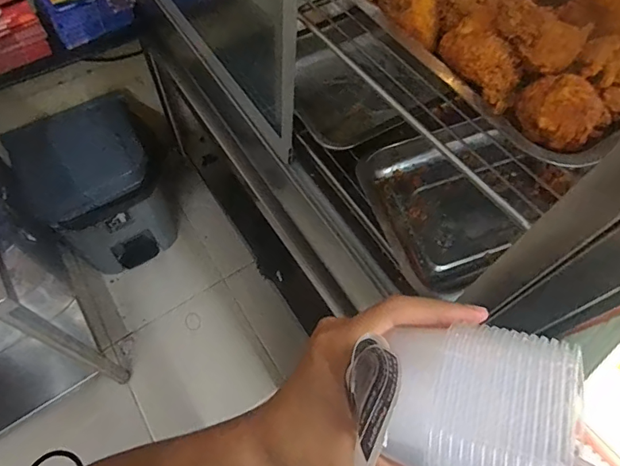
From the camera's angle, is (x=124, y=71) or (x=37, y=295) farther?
(x=124, y=71)

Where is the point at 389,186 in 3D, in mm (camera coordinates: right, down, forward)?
(98, -59, 556)

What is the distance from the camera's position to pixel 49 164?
1048 millimetres

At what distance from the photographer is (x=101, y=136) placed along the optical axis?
1094 millimetres

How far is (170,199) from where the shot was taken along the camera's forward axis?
1486mm

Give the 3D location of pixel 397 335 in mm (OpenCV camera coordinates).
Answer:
(45, 52, 240)

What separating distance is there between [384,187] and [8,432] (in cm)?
120.5

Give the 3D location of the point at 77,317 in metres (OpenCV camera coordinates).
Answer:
(-0.648, 0.232, 1.241)

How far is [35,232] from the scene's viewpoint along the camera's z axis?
101.2 cm

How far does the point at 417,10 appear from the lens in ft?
1.253

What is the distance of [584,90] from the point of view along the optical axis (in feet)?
1.093

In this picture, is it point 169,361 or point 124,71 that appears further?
point 169,361

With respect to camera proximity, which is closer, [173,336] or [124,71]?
[124,71]

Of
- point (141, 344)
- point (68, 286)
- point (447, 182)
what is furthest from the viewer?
point (141, 344)

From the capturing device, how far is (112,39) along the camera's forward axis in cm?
94.5

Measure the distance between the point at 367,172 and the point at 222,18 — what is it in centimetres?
68.7

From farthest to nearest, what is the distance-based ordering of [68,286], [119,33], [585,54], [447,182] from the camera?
[68,286] > [119,33] > [447,182] > [585,54]

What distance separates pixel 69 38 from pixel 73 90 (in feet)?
0.986

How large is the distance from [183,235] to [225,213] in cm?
15.9

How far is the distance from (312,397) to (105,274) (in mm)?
1285

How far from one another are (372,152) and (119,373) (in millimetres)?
1026

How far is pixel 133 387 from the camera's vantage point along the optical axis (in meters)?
1.309

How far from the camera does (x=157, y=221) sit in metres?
1.409
